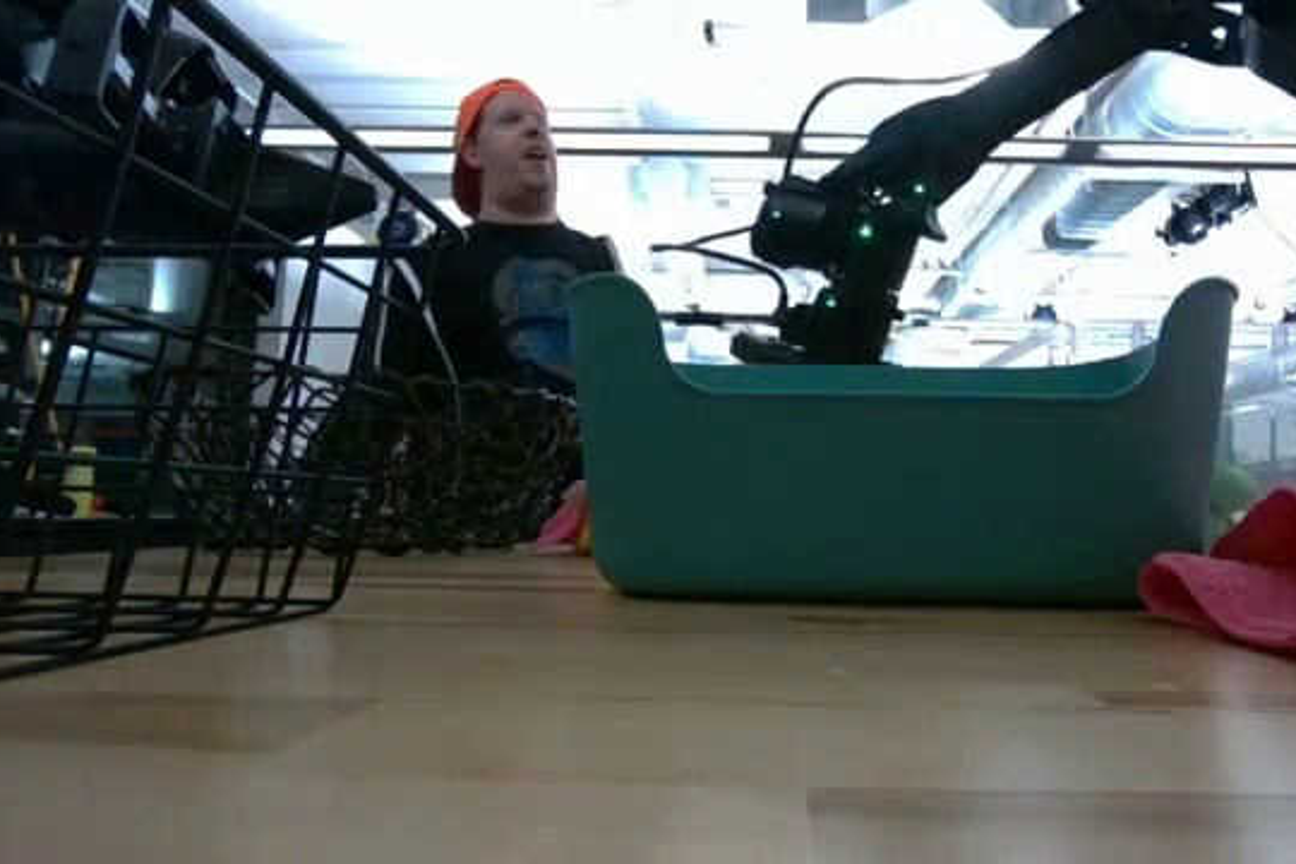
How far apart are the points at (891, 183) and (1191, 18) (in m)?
0.22
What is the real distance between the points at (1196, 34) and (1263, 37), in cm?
6.4
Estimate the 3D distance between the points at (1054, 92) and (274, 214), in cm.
49.4
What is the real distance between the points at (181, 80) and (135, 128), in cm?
7.1
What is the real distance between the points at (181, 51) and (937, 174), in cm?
46.3
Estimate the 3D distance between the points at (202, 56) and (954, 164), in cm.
46.8
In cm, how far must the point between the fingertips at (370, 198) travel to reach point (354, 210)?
1.1
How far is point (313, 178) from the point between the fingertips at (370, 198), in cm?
2.7
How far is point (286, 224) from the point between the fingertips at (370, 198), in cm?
4.3
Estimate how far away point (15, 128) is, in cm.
35.9
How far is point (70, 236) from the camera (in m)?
0.38
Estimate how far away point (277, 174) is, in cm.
39.0
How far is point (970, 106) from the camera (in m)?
0.56
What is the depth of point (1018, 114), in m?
0.56
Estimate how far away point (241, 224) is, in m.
0.38
